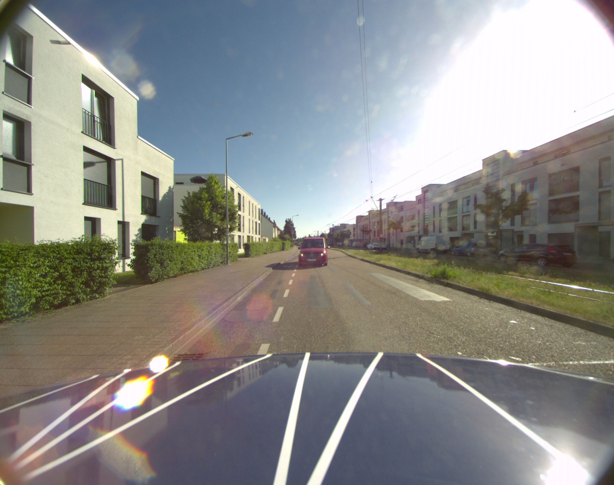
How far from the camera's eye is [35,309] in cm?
431

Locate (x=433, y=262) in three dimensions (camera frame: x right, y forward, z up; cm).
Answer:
(899, 1550, -129)

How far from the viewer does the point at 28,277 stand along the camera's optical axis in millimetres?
4136

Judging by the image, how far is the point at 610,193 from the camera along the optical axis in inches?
702

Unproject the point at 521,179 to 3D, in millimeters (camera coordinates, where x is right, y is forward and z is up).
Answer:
(24929, 25233, 7694)

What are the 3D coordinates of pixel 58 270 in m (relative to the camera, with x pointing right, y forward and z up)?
(-5.29, 4.56, -0.54)

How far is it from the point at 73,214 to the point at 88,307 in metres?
5.48

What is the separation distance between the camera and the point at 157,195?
512 inches

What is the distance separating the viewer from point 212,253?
39.7ft

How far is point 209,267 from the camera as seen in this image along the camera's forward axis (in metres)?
12.0

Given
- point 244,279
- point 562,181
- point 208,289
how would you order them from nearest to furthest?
point 208,289 < point 244,279 < point 562,181

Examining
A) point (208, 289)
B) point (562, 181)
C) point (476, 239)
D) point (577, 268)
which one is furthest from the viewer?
point (476, 239)

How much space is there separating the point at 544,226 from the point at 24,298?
35768 millimetres

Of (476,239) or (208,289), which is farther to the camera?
(476,239)

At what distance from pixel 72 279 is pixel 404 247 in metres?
50.6

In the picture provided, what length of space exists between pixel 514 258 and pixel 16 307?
73.4ft

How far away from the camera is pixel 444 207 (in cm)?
3882

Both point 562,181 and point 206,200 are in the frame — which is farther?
point 562,181

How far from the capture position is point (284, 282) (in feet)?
30.6

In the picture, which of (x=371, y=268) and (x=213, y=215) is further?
(x=213, y=215)

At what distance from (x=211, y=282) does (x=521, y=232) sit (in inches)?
1388

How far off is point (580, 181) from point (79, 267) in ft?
113

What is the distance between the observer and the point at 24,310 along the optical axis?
400 cm
